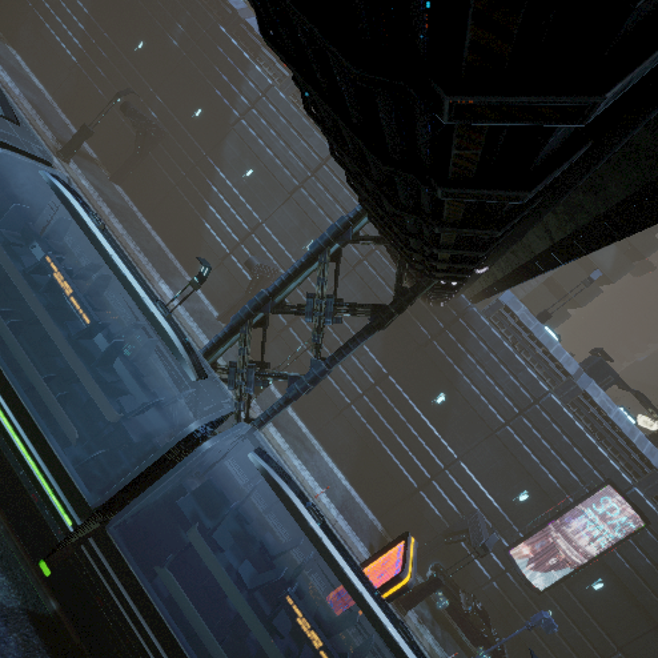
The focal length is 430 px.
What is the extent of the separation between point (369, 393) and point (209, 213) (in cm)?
1505

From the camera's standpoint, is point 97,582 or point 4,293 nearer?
point 97,582

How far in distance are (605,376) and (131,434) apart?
25.2 m

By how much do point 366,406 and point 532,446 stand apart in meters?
8.97

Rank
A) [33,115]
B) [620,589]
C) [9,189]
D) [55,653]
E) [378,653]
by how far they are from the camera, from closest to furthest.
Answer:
[55,653], [9,189], [378,653], [620,589], [33,115]

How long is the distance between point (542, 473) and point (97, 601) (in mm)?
21403

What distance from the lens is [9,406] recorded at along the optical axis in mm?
8971

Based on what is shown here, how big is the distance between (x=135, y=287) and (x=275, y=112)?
2057cm

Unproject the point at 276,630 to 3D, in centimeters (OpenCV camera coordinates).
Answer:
(-100, 571, 819)

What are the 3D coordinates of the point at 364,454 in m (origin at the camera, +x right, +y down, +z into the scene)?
(2.06, 7.34, 25.11)

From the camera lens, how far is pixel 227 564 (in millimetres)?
8726

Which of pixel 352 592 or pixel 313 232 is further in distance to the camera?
pixel 313 232

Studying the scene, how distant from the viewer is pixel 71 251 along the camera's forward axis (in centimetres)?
1145

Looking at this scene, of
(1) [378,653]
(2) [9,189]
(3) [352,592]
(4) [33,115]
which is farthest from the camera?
(4) [33,115]

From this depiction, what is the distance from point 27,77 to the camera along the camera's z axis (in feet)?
93.9

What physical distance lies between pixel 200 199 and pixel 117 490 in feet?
73.3

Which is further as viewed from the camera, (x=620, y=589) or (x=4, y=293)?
(x=620, y=589)

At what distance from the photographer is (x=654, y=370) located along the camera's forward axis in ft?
175

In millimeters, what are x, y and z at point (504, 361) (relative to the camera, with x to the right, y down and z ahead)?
(9432, 1731, 23081)

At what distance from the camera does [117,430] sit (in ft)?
37.3

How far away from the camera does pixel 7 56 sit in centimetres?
2836

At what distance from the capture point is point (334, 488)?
2324 centimetres

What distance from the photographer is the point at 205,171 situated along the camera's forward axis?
88.6ft
